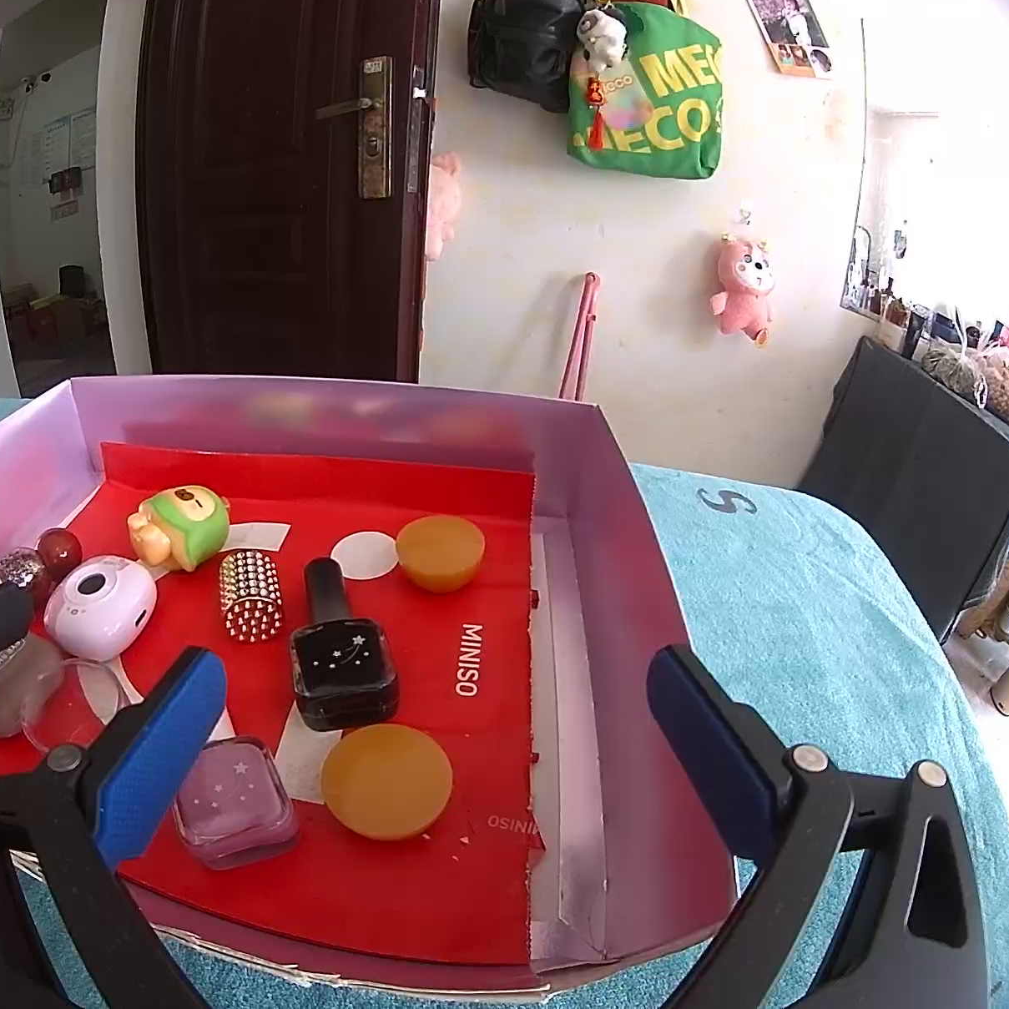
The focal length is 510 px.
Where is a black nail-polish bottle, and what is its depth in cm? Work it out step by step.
Pixel: (342, 659)
Edges: (289, 649), (386, 638)
Size in the image = √((386 - 289)² + (649 - 638)²) = 98 px
Physical size ≈ 3.3 cm
Distance = focal length × physical size / size in the image = 510 × 3.3 / 98 = 17.2 cm
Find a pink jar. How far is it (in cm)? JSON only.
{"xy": [234, 802], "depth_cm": 11.4}
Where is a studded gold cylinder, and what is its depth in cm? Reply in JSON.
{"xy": [252, 594], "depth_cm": 18.2}
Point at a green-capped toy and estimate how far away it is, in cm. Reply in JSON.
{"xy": [182, 526], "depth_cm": 19.8}
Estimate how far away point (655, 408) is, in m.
1.149
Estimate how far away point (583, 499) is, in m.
0.228
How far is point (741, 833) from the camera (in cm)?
5.8
